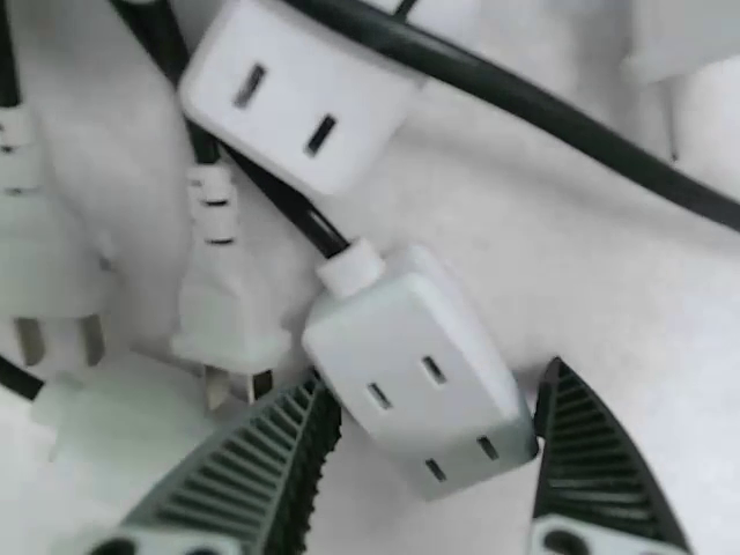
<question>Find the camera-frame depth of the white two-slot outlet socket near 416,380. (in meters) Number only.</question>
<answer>0.109</answer>
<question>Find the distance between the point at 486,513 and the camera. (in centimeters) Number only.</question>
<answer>14.2</answer>
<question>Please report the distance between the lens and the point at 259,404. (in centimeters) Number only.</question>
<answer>10.5</answer>
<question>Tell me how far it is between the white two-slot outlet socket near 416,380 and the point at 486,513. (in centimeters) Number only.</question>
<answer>5.8</answer>
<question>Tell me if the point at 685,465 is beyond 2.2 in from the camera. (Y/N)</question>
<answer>Y</answer>
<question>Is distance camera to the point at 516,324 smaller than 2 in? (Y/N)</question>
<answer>N</answer>
